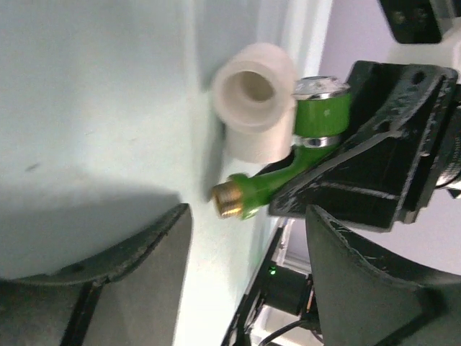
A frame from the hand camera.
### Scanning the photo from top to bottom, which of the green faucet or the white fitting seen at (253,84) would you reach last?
the green faucet

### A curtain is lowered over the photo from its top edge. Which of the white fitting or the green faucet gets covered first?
the white fitting

